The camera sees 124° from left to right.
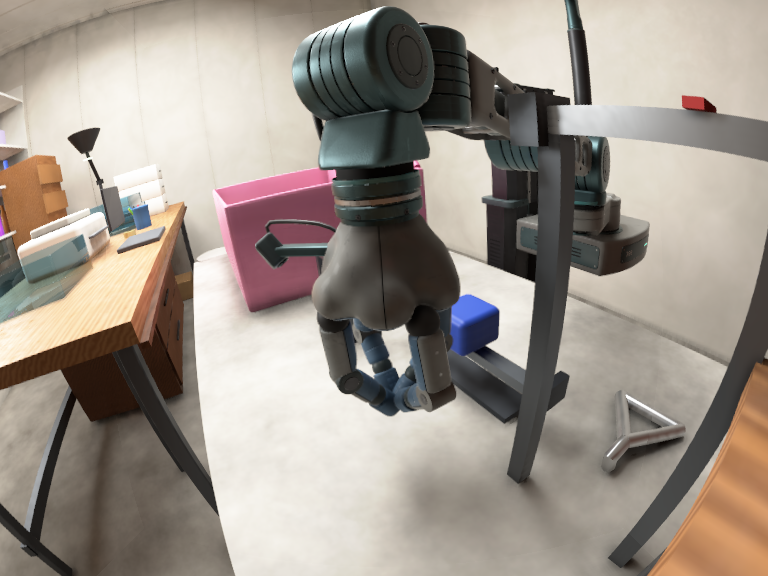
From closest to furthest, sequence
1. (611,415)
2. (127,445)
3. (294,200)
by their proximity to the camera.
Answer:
(611,415)
(294,200)
(127,445)

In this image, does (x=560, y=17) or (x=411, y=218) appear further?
(x=560, y=17)

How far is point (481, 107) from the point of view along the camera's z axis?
0.26 m

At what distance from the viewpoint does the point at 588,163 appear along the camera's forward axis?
19.73 inches

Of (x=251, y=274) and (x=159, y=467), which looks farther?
(x=159, y=467)

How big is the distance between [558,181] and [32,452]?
2.51m

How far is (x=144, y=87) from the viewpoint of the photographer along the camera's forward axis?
2.44 m

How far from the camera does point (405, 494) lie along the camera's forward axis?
0.951 ft

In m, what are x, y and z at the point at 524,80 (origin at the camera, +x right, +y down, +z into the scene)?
(0.976, -1.441, 2.043)

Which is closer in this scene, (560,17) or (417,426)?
(417,426)

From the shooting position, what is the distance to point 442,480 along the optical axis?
30.0 cm

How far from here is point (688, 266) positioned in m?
1.45

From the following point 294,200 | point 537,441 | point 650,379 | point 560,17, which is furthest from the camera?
point 560,17

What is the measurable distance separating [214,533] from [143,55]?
376.0cm

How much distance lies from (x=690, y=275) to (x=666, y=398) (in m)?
1.77

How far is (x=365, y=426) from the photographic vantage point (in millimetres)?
379

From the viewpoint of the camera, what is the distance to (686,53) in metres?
1.04

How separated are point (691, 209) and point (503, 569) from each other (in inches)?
79.71

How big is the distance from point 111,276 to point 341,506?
3.377ft

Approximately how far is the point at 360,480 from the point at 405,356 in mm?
215

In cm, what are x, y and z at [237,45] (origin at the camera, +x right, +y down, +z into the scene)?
(-144.8, -239.7, 273.2)

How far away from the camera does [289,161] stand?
11.227 feet

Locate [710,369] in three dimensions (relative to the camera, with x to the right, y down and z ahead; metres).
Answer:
(0.464, 0.116, 0.344)
